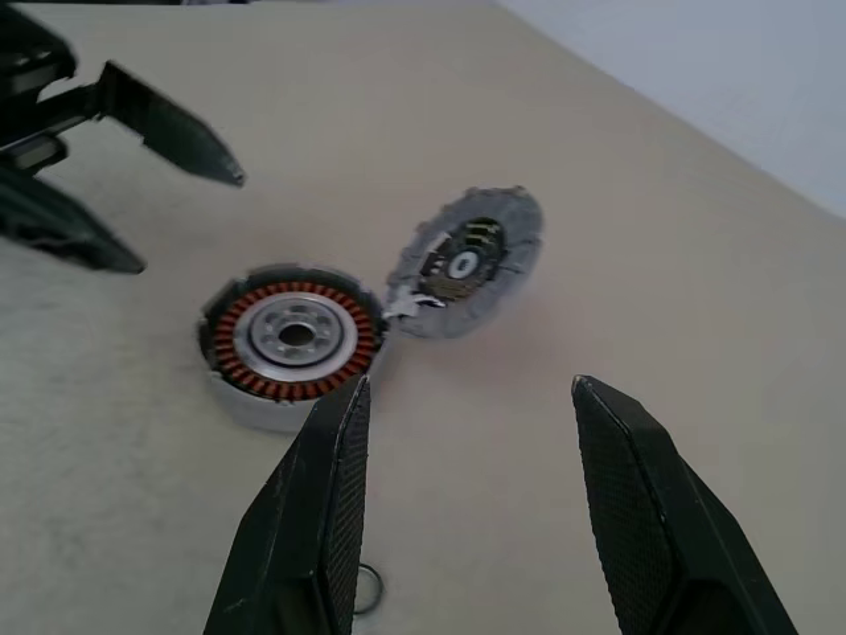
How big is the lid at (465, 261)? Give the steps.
Real size ≈ 8.6 cm
Edge pixels: (402, 330), (528, 193)
Size in the image = √((528 - 402)² + (330 - 193)²) = 186 px
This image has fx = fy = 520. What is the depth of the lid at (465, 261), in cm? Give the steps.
Distance = focal length · real size / size in the image = 520 · 8.6 / 186 = 24.0 cm
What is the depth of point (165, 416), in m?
0.225
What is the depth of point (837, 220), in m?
0.496
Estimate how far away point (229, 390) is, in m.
0.220
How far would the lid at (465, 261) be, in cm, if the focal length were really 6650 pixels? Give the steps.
Distance = focal length · real size / size in the image = 6650 · 8.6 / 186 = 307.5 cm
